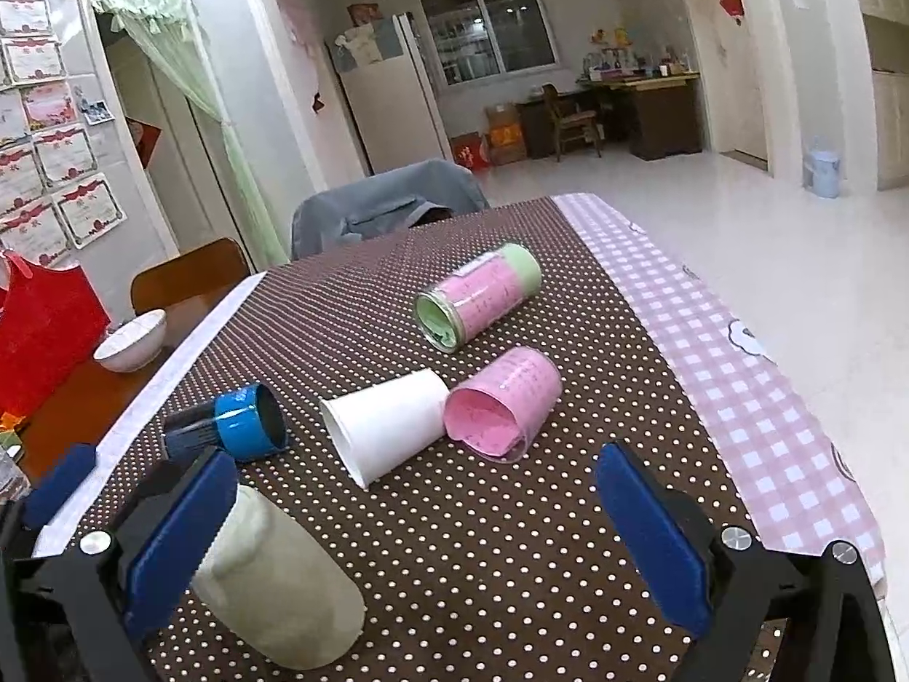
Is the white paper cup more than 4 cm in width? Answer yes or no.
yes

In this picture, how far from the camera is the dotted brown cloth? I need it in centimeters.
18.9 cm

